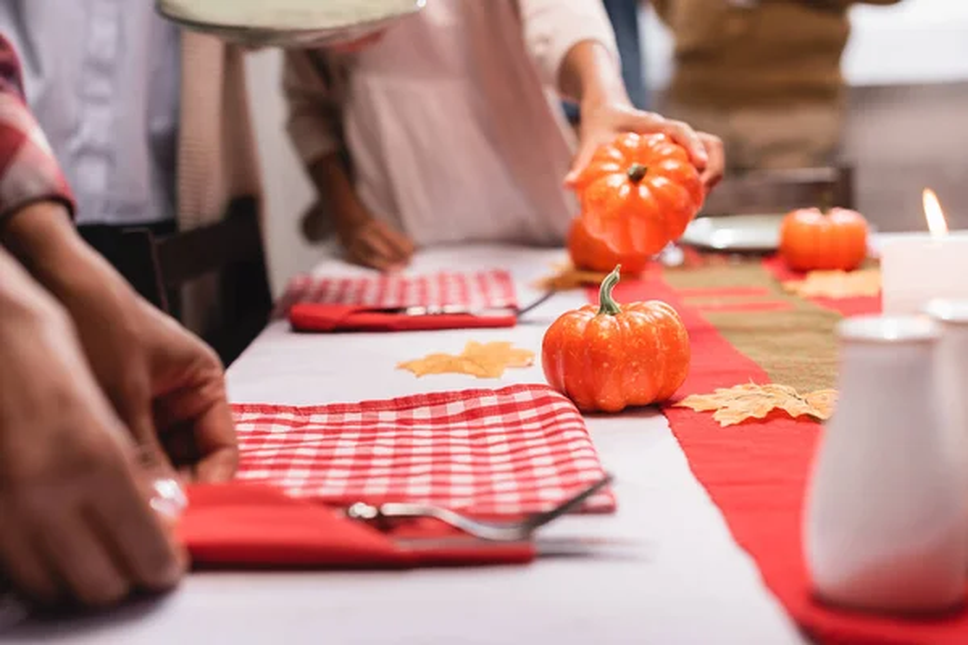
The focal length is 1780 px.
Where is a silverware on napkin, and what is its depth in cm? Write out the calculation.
Pixel: (471, 523)
Endpoints: (349, 516), (610, 481)
Apparent span = sqrt((610 - 349)^2 + (516 - 481)^2) = 263 px
Real span: about 15.0 cm
Depth = focal length * real span / apparent span = 1780 * 15.0 / 263 = 101.5 cm
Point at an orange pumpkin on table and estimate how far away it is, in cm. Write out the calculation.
Pixel: (617, 353)
Endpoints: (542, 360), (689, 347)
Apparent span = sqrt((689 - 542)^2 + (360 - 347)^2) = 148 px
Real span: about 10.8 cm
Depth = focal length * real span / apparent span = 1780 * 10.8 / 148 = 129.9 cm
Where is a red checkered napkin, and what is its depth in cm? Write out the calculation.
Pixel: (428, 450)
Endpoints: (241, 447), (596, 453)
Apparent span = sqrt((596 - 241)^2 + (453 - 447)^2) = 355 px
Real span: about 23.2 cm
Depth = focal length * real span / apparent span = 1780 * 23.2 / 355 = 116.3 cm
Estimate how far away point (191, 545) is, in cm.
99.3
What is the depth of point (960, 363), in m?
0.958
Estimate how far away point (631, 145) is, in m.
1.672
